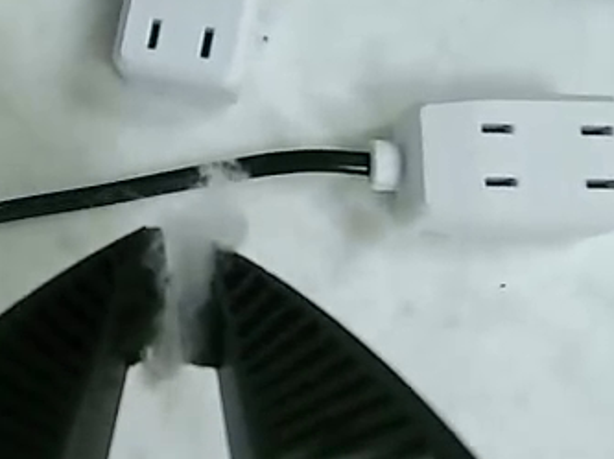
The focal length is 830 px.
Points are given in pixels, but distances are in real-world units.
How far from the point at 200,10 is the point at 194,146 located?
33mm

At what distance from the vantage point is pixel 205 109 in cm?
19.6

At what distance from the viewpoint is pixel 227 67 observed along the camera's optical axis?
175 millimetres

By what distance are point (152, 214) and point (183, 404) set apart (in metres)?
0.043

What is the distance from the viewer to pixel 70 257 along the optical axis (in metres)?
0.186

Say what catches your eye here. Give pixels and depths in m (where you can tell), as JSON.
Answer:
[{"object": "black cable", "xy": [37, 205]}, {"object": "white socket", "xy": [524, 166], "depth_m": 0.183}]

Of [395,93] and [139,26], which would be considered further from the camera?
[395,93]

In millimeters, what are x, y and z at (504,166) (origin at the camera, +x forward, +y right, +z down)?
(182, 42, -14)

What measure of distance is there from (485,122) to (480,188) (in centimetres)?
1.5

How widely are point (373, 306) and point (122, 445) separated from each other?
0.063 m

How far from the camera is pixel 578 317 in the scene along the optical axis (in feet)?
0.658

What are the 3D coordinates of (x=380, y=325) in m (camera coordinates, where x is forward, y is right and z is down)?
(0.194, 0.016, 0.021)

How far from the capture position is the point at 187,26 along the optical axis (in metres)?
0.176

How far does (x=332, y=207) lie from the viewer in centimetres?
19.7

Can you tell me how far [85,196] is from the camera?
183 mm

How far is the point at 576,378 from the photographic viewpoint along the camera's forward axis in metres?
0.198

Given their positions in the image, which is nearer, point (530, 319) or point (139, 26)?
point (139, 26)
